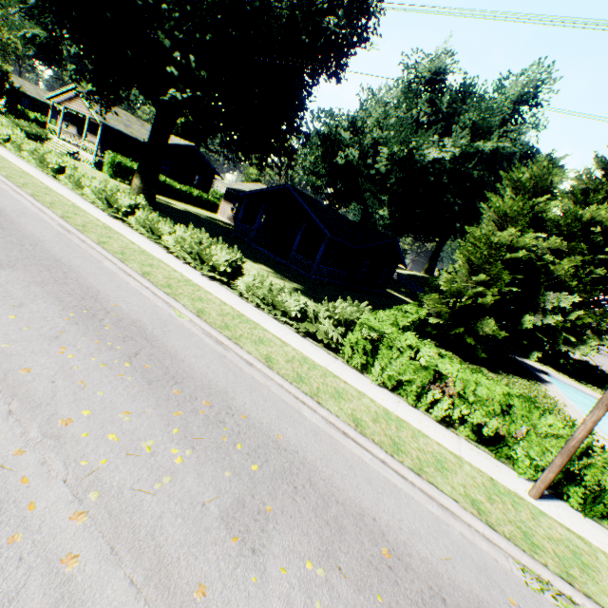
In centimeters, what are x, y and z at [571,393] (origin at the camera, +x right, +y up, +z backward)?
(2588, -869, -2942)

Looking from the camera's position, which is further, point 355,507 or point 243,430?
point 243,430

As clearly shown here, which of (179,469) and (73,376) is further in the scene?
(73,376)

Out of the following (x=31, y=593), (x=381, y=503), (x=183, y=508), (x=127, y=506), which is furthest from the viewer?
(x=381, y=503)

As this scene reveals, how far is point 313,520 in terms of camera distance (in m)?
4.27

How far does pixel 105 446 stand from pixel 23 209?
11.8 metres

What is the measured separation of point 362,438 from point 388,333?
4468mm

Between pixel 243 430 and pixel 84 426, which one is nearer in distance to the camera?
pixel 84 426

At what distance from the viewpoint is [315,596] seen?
3.40 metres

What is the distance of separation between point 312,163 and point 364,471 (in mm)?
45705

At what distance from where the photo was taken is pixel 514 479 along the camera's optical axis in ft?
24.6

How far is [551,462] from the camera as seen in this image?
6879 millimetres

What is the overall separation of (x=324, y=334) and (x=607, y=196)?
3813 cm

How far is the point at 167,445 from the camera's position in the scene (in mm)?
4422

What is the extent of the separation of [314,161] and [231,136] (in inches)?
873

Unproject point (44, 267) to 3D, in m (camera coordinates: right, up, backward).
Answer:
(-6.67, 0.94, -7.81)

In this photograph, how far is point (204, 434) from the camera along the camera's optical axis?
193 inches

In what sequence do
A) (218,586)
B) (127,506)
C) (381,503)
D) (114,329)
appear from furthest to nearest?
(114,329) > (381,503) > (127,506) > (218,586)

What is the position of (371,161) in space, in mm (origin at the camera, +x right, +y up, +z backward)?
(8295, 17460, -37125)

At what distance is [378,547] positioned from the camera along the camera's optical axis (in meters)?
4.30

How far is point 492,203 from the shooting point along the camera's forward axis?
17.6 m

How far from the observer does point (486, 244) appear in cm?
1695

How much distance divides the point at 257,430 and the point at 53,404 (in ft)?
10.1
